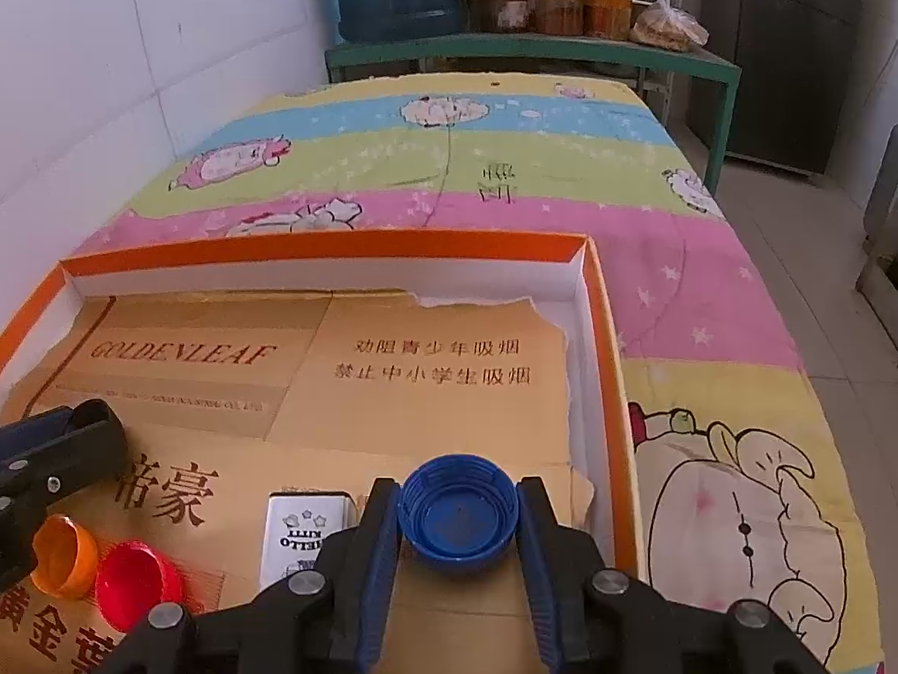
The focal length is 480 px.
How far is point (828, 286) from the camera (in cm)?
106.4
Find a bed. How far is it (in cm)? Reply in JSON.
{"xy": [698, 292], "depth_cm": 21.2}
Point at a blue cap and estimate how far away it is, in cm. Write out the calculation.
Position in the image: (457, 510)
Edges: (458, 454), (458, 573)
Size in the image = 573 - 454 = 119 px
Real size ≈ 3.2 cm
Distance from the camera = focal length · real size / size in the image = 480 · 3.2 / 119 = 12.9 cm
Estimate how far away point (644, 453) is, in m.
0.153
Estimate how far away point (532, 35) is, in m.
0.751
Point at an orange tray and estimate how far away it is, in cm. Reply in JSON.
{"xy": [609, 386], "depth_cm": 13.7}
